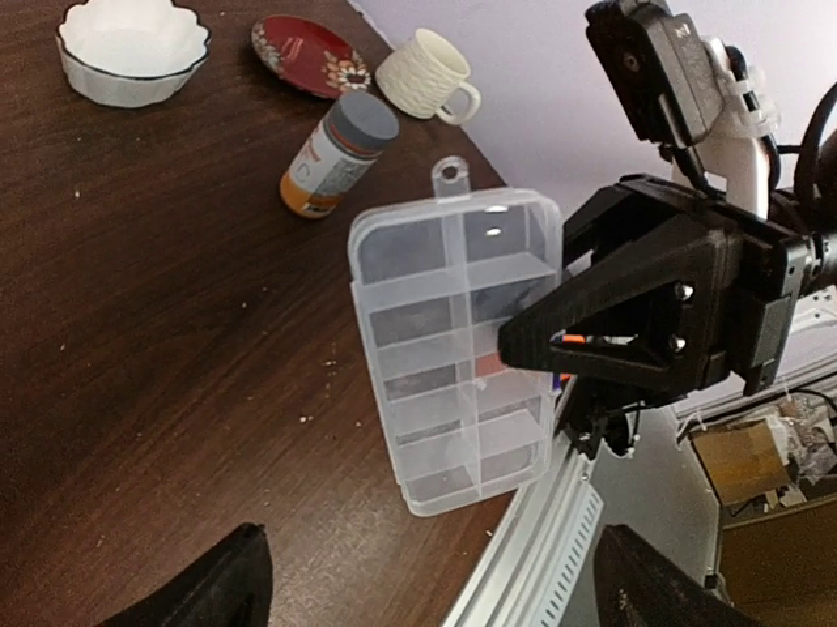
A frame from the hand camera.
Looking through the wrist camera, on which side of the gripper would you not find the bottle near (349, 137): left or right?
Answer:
Right.
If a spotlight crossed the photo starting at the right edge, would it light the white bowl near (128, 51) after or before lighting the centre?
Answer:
After.
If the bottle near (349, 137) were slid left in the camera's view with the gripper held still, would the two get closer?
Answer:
No.
